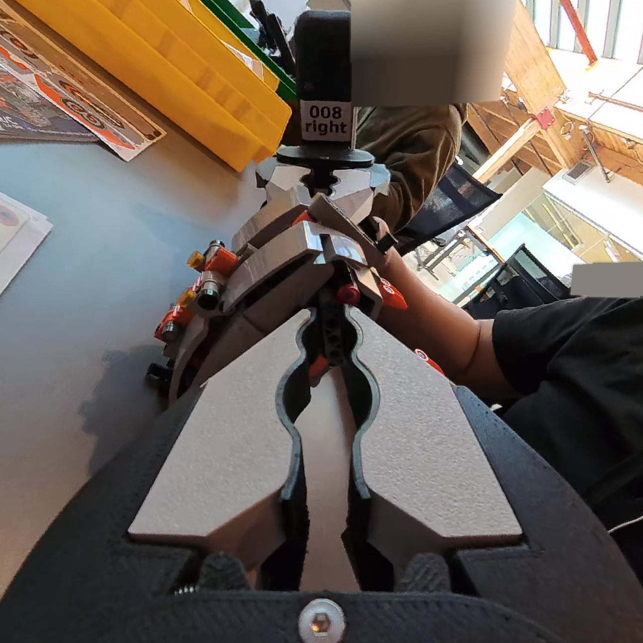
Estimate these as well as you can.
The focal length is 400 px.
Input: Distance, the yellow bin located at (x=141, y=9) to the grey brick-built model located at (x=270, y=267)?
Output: 42.8 centimetres
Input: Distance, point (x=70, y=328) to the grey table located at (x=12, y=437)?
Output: 6.2 centimetres
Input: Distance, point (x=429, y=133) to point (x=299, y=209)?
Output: 96.9 centimetres
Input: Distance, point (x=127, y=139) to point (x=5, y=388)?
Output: 28.8 centimetres
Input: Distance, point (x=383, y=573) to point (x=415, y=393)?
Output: 16.0 centimetres
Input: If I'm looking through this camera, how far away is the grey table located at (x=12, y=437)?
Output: 14.1 centimetres
